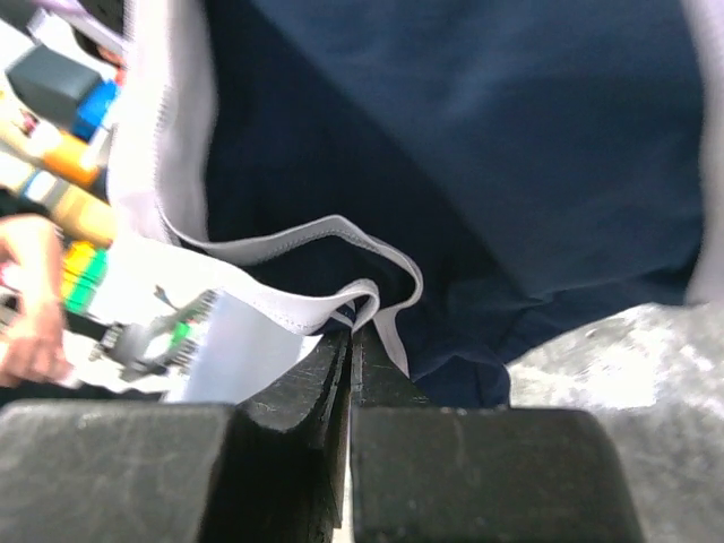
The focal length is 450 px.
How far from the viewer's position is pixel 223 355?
769 millimetres

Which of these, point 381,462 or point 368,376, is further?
point 368,376

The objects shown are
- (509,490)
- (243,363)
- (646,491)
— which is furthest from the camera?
(243,363)

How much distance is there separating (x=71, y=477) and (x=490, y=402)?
0.577 feet

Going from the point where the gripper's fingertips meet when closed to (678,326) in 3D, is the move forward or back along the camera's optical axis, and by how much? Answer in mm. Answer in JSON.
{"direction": "forward", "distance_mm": 105}

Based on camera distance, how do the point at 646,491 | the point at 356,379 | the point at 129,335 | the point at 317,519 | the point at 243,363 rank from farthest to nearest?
the point at 129,335 → the point at 243,363 → the point at 646,491 → the point at 356,379 → the point at 317,519

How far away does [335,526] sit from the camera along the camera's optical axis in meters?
0.08

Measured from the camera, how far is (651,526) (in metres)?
0.22

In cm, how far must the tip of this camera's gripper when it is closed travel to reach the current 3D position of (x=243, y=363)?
58.5

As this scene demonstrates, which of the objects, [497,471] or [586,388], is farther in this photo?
[586,388]

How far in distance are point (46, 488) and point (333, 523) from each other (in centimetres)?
6.2

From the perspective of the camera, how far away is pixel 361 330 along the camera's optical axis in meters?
0.12

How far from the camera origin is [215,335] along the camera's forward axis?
84.9 centimetres

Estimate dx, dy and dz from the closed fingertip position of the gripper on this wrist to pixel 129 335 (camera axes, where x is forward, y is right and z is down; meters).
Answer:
(0.915, -0.576, 0.141)

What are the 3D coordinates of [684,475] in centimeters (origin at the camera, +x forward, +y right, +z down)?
(22.0, 15.7, 10.3)

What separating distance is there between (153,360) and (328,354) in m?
1.08

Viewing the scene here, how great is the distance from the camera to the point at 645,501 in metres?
0.23

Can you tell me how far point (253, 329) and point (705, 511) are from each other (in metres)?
0.62

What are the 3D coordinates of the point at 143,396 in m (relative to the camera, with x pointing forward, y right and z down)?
(1.025, -0.528, 0.296)

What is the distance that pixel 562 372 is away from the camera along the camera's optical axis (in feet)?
0.96

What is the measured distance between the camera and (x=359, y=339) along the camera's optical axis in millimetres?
118

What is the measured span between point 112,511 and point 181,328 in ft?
3.54

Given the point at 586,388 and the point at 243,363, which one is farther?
the point at 243,363

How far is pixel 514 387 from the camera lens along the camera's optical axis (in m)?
0.32

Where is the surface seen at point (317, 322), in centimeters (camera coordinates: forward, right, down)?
(12.7, -1.5, 1.5)

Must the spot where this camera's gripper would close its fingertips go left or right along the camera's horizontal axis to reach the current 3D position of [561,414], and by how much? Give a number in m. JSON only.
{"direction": "right", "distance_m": 0.020}

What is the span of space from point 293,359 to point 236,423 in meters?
0.56
